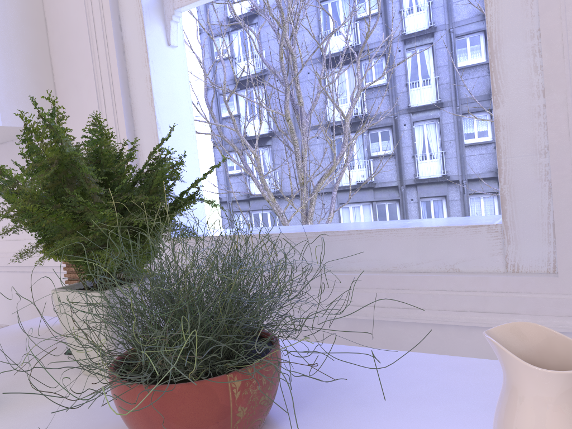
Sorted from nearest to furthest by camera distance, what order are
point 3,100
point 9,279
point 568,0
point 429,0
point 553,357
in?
point 553,357, point 568,0, point 3,100, point 9,279, point 429,0

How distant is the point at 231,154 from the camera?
222 inches

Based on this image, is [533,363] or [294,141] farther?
[294,141]

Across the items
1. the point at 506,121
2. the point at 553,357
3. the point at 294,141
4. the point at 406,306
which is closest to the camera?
the point at 553,357

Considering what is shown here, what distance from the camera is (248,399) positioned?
61 cm

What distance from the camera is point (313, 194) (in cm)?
310

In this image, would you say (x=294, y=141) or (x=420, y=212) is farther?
(x=420, y=212)

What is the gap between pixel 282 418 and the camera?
699 millimetres

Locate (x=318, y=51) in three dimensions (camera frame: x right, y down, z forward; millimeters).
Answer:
(324, -1619, 4910)

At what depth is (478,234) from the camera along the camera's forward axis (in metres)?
1.11

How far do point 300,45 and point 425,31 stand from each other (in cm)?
127

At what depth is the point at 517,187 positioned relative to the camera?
1.06 m

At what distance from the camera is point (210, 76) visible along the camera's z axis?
5678 mm

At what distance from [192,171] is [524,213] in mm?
1091

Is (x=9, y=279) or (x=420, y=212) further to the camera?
(x=420, y=212)

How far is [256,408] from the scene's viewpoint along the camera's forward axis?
0.63m

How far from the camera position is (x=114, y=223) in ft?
2.79

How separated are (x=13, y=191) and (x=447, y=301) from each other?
37.1 inches

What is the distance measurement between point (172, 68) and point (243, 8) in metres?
4.03

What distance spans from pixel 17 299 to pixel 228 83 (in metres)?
3.91

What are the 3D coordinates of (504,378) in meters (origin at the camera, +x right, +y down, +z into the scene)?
(0.22, 0.16, 0.50)

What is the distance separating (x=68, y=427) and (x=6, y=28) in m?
1.47

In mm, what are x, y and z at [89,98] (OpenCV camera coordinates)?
(-686, -404, 1726)
